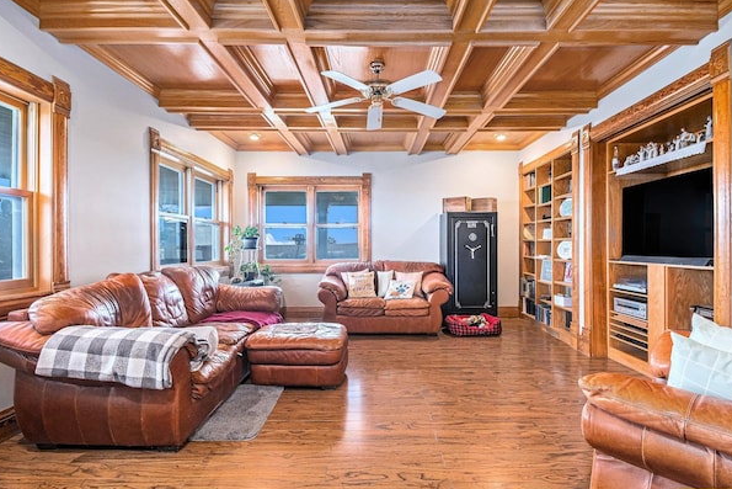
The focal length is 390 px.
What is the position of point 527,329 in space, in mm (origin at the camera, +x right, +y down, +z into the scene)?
(2255, 1189, 5373)

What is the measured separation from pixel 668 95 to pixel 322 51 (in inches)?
107

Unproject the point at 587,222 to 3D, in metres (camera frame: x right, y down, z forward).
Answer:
(2.38, -0.24, 4.12)

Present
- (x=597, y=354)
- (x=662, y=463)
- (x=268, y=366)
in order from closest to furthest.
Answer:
(x=662, y=463)
(x=268, y=366)
(x=597, y=354)

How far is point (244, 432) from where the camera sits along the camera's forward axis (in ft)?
8.11

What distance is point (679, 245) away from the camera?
10.7ft

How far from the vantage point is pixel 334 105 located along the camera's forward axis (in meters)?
3.38

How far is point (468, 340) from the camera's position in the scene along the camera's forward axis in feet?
15.9

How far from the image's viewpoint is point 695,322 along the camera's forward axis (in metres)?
1.84

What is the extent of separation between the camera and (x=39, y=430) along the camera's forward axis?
7.33 feet

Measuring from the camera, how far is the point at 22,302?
8.34 feet

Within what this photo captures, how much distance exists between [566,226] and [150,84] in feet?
16.5

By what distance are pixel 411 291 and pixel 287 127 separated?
2.67 meters

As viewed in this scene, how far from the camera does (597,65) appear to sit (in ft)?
11.0

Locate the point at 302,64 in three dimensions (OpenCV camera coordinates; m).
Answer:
(-0.50, -1.42, 3.10)

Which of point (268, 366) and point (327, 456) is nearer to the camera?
point (327, 456)

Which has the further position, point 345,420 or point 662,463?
point 345,420

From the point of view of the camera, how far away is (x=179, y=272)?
152 inches

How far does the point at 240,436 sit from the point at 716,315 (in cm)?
322

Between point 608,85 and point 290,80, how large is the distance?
3.06m

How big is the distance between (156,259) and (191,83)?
1.79 m

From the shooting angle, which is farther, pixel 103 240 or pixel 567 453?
pixel 103 240

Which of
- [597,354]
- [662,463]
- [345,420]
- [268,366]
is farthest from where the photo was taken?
[597,354]
